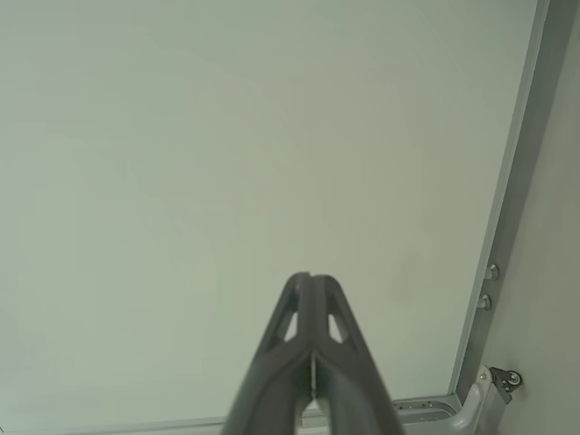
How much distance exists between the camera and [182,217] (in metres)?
0.81

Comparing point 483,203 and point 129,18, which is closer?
point 129,18

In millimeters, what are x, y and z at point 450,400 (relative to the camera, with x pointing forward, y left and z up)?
(1069, -416, -474)

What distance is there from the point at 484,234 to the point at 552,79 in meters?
0.30

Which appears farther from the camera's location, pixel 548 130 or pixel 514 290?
pixel 514 290

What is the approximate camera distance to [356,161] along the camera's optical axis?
2.544 feet

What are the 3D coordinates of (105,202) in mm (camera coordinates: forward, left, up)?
(783, 331, 26)

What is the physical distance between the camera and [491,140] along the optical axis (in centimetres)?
76.8

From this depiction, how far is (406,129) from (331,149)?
0.13m

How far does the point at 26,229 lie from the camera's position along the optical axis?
31.36 inches

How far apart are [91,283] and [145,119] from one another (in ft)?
1.19

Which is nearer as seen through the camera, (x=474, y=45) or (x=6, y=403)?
(x=474, y=45)

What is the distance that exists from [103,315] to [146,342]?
0.11 meters

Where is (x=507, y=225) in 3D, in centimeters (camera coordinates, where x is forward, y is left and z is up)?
(89.1, -45.6, -1.8)

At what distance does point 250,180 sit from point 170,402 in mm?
622

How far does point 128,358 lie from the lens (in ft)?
3.14

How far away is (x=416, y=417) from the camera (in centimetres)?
102.6

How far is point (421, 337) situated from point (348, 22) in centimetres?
69.2

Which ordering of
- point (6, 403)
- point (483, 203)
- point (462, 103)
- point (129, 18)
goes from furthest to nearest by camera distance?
point (6, 403), point (483, 203), point (462, 103), point (129, 18)

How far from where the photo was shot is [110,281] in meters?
0.86

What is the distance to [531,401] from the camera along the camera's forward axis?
843 mm

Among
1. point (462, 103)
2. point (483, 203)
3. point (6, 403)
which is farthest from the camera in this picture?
point (6, 403)

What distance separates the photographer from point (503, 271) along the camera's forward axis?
93.7 cm
